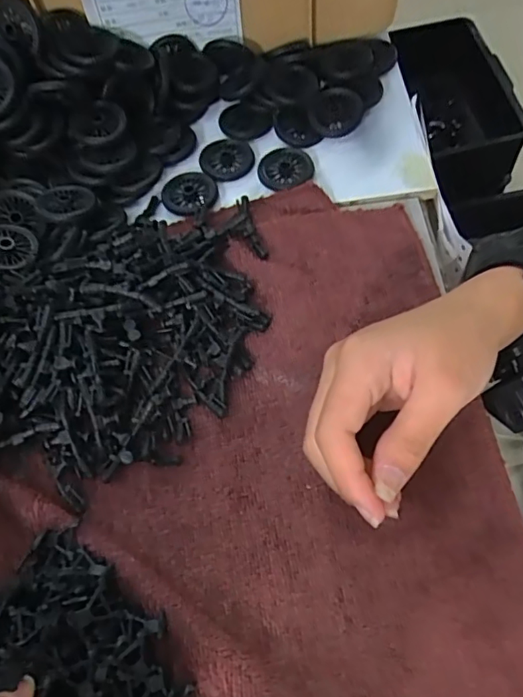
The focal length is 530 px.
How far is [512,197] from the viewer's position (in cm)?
103.2

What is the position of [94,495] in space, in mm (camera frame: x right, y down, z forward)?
(-89, 80, 281)

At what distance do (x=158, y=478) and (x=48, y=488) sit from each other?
0.059 metres

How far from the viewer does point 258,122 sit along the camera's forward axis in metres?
0.413

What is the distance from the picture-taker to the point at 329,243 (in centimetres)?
34.9

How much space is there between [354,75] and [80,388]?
0.300 metres

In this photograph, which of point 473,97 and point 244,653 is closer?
point 244,653

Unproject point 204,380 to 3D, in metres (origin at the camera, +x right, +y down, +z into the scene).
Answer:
(-0.032, 0.019, 0.304)

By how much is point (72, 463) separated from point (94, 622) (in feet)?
0.287

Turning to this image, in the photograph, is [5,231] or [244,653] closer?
[244,653]

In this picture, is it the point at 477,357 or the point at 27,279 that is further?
the point at 27,279

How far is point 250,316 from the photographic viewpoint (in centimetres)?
32.2

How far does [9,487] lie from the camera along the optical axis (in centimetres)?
27.8

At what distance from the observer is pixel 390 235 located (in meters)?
0.349

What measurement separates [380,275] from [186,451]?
160 millimetres

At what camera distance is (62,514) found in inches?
10.46

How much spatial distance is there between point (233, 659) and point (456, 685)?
0.101 m

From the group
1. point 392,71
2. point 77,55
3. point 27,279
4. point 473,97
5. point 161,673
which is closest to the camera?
point 161,673

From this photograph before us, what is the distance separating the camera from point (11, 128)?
378 mm

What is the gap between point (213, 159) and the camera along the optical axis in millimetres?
402

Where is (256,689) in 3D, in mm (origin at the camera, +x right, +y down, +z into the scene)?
(-2, 149, 216)

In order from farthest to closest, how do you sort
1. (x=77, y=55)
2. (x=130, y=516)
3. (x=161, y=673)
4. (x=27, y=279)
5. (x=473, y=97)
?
(x=473, y=97) → (x=77, y=55) → (x=27, y=279) → (x=130, y=516) → (x=161, y=673)

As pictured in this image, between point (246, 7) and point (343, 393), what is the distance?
32.2cm
